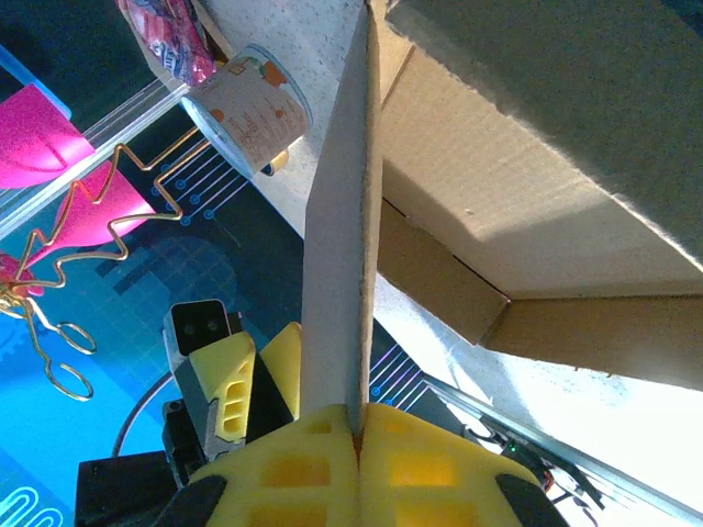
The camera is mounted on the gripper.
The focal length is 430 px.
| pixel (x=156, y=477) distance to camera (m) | 0.294 |
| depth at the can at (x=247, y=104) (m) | 0.291 |
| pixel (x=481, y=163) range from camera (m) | 0.194 |
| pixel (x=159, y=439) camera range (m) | 0.749 |
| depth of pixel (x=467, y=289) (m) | 0.293 |
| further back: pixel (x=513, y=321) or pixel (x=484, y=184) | pixel (x=513, y=321) |
